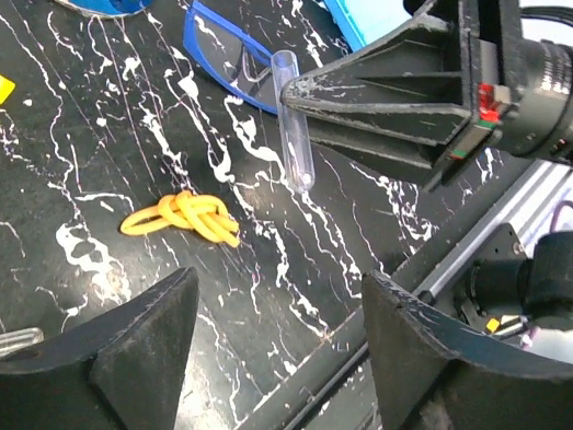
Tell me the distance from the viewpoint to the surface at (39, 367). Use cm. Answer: 6 cm
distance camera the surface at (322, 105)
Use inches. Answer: 8 in
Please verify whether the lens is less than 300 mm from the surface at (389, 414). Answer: yes
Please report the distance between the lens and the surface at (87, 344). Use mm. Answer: 81 mm
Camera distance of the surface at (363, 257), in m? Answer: 0.43 m
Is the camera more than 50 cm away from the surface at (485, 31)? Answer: no
